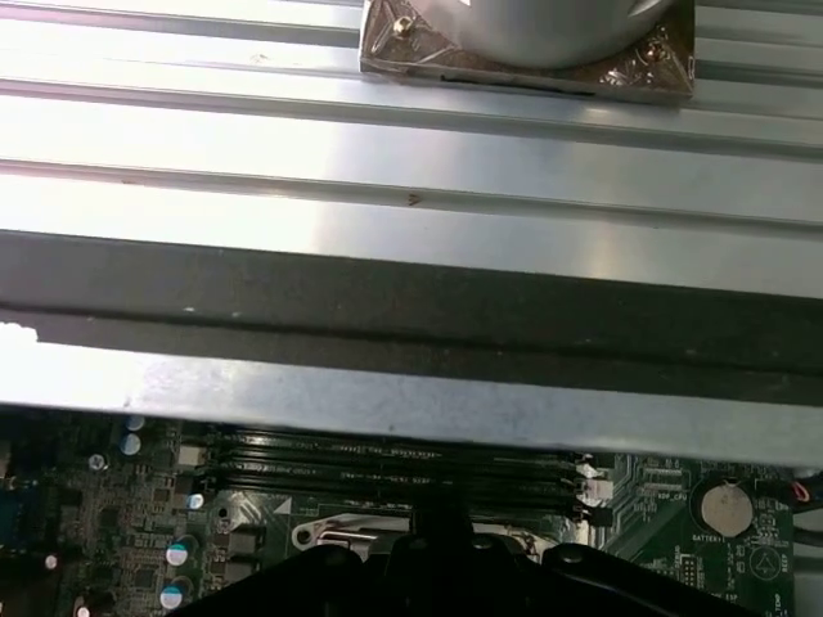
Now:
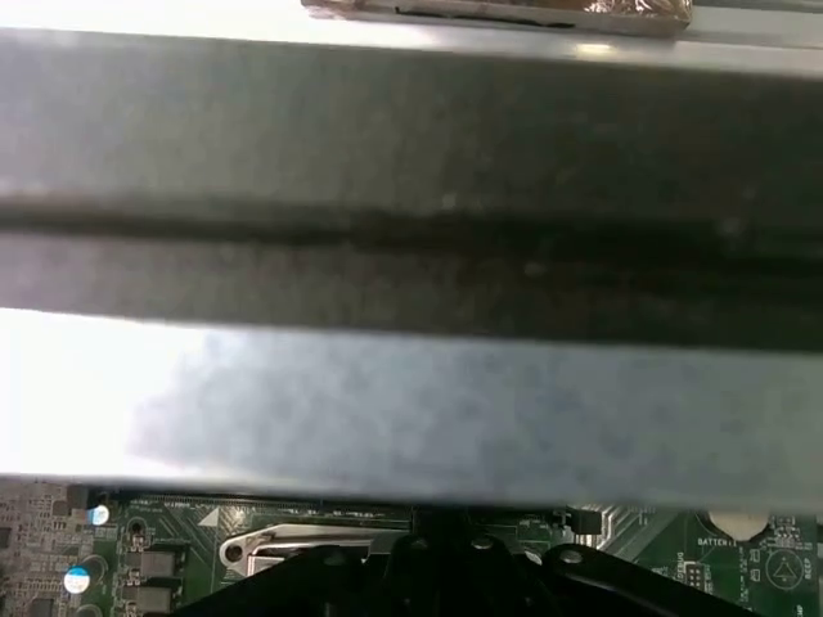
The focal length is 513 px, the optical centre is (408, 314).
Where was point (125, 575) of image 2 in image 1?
[212, 552]
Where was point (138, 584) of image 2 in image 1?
[223, 560]
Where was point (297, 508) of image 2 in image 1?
[357, 500]
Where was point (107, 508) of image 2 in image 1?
[202, 495]
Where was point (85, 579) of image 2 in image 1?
[183, 553]
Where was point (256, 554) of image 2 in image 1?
[323, 538]
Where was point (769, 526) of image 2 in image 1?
[753, 525]
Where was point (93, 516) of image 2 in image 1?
[190, 501]
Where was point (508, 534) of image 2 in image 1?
[531, 527]
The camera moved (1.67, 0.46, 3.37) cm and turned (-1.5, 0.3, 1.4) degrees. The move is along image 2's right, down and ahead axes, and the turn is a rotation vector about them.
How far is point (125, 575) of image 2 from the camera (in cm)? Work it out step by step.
In image 1: (212, 552)
Lens distortion: small
With the camera's turn undone = (212, 552) rotated by (1.5, -0.3, -1.4) degrees = (217, 541)
Shift in x = 217 - 125 = 92 px
Pixels from centre = 217 - 408 = -191 px
Depth = (focal length * move right - pixels from centre * move ahead) / shift = (513 * 1.67 - (-191) * 3.37) / 92 = (856.71 - (-643.67)) / 92 = 1500.38 / 92 = 16.3 cm
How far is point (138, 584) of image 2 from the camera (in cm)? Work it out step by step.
In image 1: (223, 560)
Lens distortion: small
With the camera's turn undone = (223, 560) rotated by (1.5, -0.3, -1.4) degrees = (228, 549)
Shift in x = 228 - 138 = 90 px
Pixels from centre = 228 - 408 = -180 px
Depth = (focal length * move right - pixels from centre * move ahead) / shift = (513 * 1.67 - (-180) * 3.37) / 90 = (856.71 - (-606.6)) / 90 = 1463.31 / 90 = 16.3 cm
